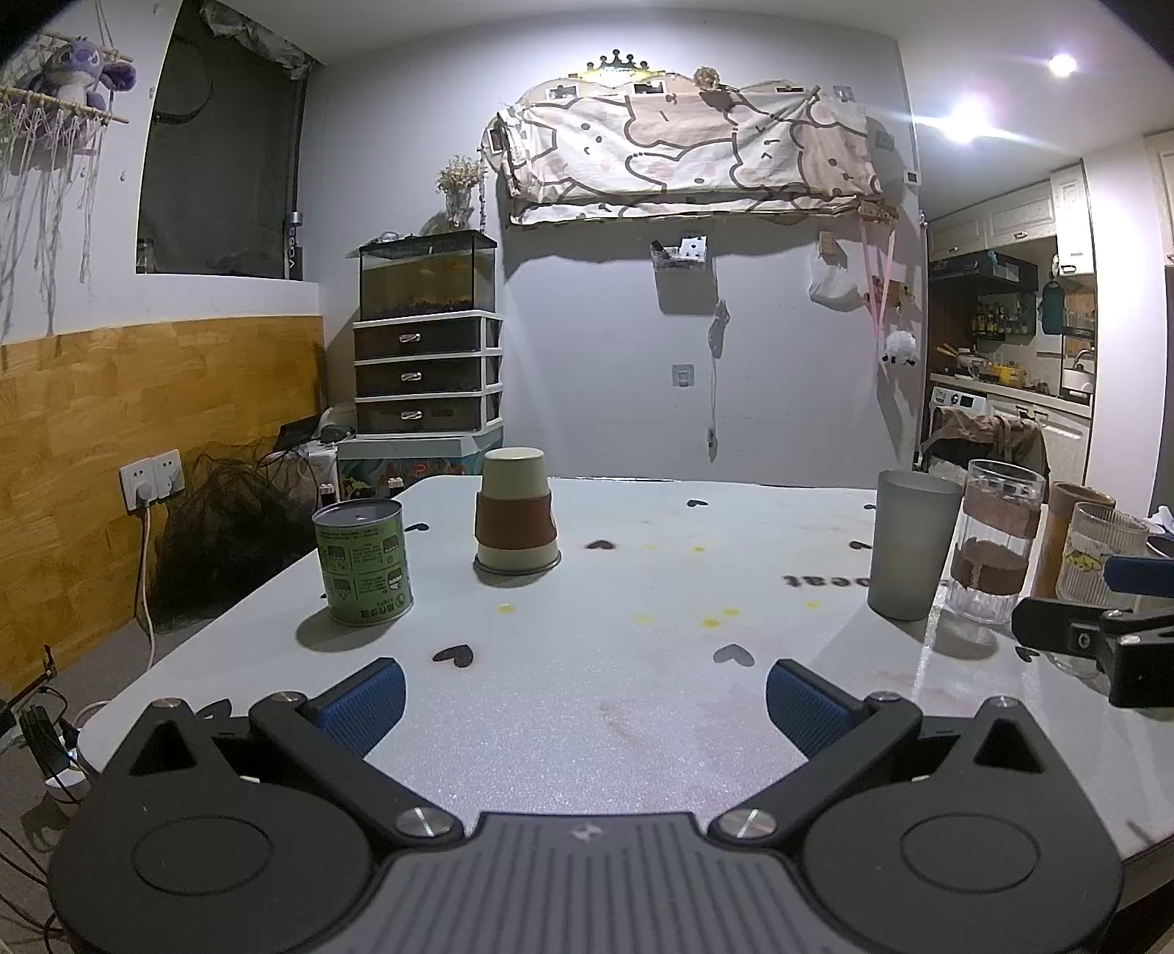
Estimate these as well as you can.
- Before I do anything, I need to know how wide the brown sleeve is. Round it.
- 4 centimeters
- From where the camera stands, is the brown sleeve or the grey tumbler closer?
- The grey tumbler
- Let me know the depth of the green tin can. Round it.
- 38 centimeters
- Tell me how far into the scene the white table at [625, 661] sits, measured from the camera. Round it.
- 36 centimeters
